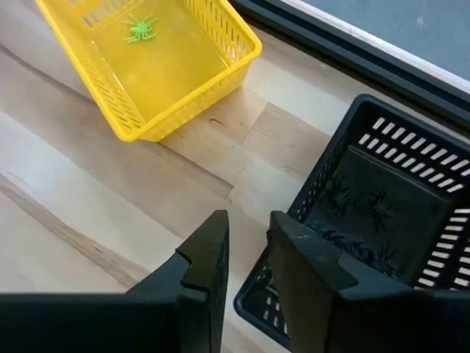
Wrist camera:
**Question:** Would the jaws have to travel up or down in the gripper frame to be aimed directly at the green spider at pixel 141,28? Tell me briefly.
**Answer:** Shift up.

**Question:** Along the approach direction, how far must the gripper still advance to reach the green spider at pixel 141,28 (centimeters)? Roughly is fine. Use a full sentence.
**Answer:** The along-axis distance from the fingertips to the green spider at pixel 141,28 works out to 21 cm.

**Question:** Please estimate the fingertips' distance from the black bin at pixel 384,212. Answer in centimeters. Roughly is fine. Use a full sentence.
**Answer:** The black bin at pixel 384,212 sits 16 cm from the gripper's fingertips.

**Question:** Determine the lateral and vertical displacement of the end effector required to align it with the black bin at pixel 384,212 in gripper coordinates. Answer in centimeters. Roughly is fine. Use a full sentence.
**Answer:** Move the gripper 11 cm to the right and 5 cm down.

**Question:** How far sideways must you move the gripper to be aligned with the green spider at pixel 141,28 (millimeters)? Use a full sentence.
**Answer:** For the fingers to line up with the green spider at pixel 141,28, the hand should shift 86 mm to the left.

